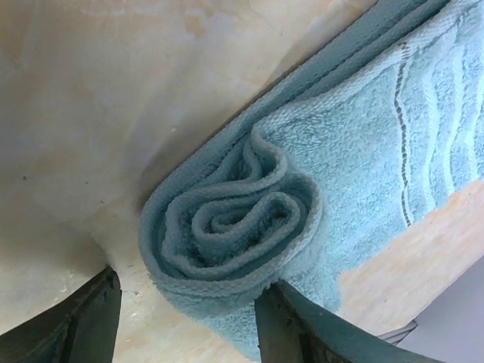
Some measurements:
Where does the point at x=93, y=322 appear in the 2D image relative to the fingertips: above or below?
below
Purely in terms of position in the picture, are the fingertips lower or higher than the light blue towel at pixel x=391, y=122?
lower
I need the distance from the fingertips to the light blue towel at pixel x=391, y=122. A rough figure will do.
roughly 10 cm
